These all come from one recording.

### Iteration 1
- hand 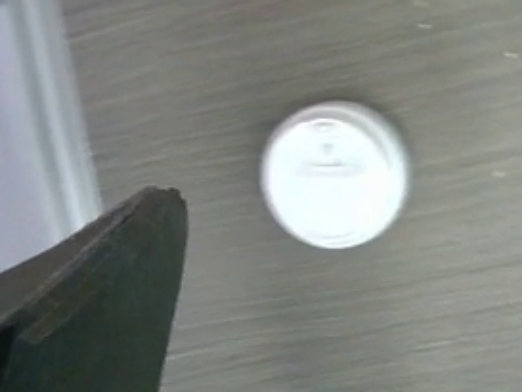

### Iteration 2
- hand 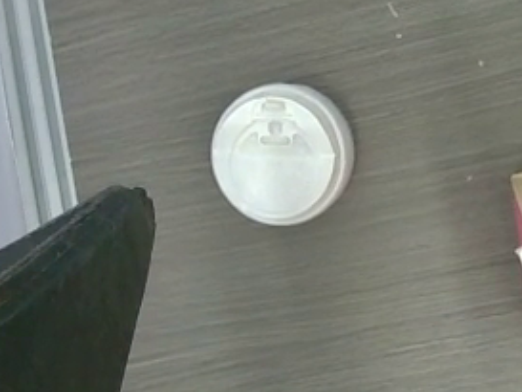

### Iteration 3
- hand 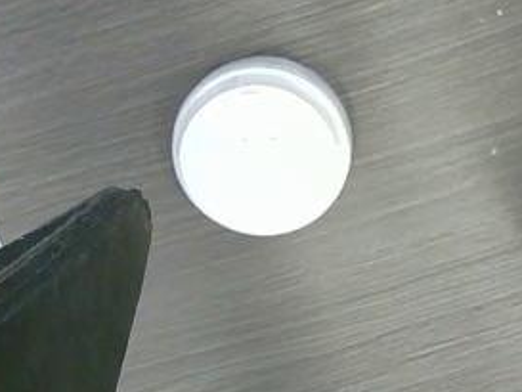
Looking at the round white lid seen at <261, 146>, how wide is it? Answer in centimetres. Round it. My estimate is 9 cm.
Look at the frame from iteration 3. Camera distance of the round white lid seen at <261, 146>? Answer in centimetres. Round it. Its depth is about 37 cm.
